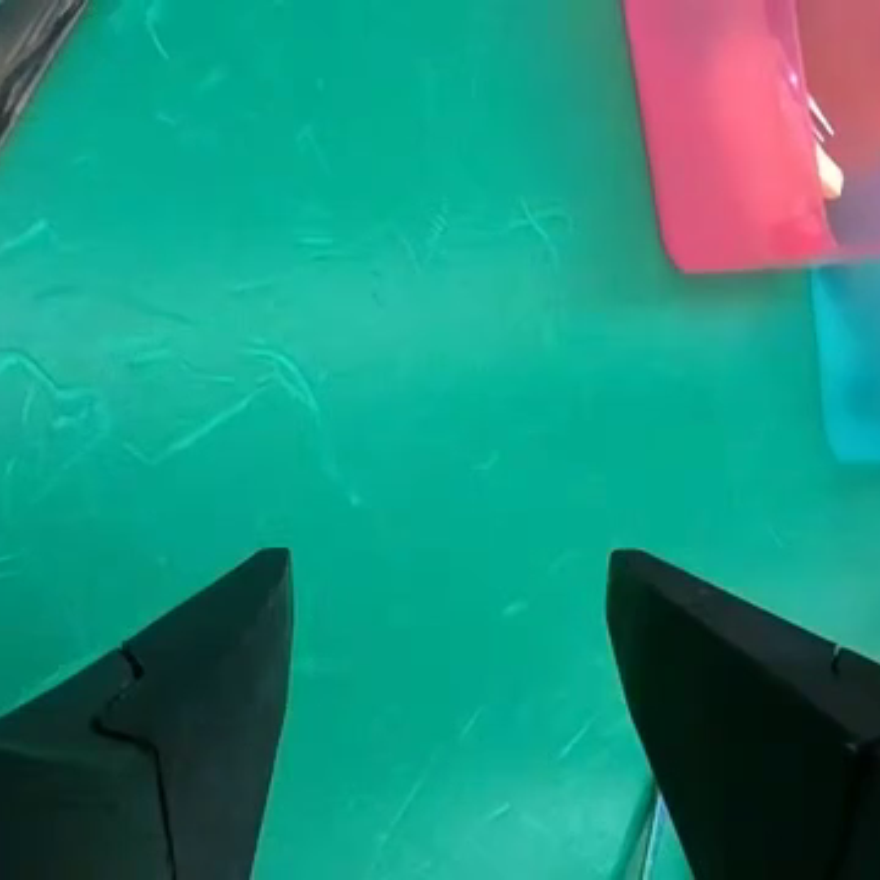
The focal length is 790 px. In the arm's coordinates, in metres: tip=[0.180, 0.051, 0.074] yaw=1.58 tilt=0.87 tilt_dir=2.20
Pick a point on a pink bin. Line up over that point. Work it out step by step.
Pink bin: pixel (732, 57)
Going straight down, the gripper lands at: (151, 567)
Offset right in the image ≈ 0.218 m
Offset up in the image ≈ 0.194 m
Image right, in the arm's axes = (cos(yaw), sin(yaw)) = (cos(1.58), sin(1.58)) = (-0.009, 1.000)
Image up, in the arm's axes = (-sin(yaw), cos(yaw)) = (-1.000, -0.009)
Move = offset right × image right + offset up × image up = 0.218 × (-0.009, 1.000) + 0.194 × (-1.000, -0.009) = (-0.196, 0.216) m
New position = tip + move = (0.180, 0.051) + (-0.196, 0.216) = (-0.016, 0.267) m
Distance to move = √((-0.196)² + 0.216²) = 0.292 m
Lined up to begin with (within 0.02 m)? 0.292 ≥ 0.02, so no
